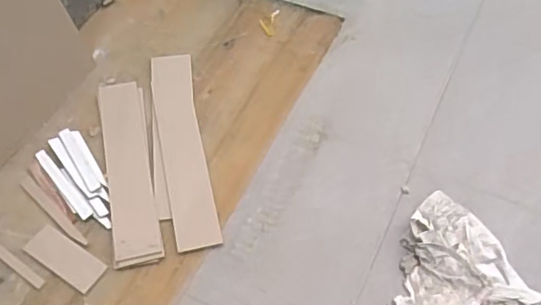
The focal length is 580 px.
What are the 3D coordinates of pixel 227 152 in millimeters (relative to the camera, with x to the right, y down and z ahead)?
(-113, -1, 1500)

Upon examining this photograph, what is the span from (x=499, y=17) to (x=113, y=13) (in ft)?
3.85

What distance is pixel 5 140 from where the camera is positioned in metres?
1.48

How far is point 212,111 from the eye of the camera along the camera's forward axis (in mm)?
1577

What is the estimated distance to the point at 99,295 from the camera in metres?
1.29

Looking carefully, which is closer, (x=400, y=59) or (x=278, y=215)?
(x=278, y=215)

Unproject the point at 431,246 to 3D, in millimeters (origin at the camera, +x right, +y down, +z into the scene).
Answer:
(363, 212, 1305)

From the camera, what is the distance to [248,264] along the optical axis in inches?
52.44

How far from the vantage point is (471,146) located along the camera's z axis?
60.46 inches

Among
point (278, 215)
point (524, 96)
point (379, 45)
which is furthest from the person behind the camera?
point (379, 45)

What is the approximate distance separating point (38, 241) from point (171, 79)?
0.58m

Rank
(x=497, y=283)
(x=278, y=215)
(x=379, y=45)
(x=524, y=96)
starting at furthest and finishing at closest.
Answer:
(x=379, y=45)
(x=524, y=96)
(x=278, y=215)
(x=497, y=283)

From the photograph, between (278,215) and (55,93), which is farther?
(55,93)

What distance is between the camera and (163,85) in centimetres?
163.8

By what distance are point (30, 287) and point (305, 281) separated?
2.036 feet

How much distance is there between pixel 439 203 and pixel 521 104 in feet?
1.36

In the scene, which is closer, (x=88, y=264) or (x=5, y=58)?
(x=88, y=264)

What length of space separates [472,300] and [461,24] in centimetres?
87.3

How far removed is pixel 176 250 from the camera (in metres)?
1.34

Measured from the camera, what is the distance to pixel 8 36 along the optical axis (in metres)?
1.45

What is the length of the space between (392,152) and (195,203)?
521 millimetres

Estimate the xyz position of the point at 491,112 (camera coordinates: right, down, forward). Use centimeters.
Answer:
(59.6, -10.8, 156.3)

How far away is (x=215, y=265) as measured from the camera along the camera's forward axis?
52.15 inches
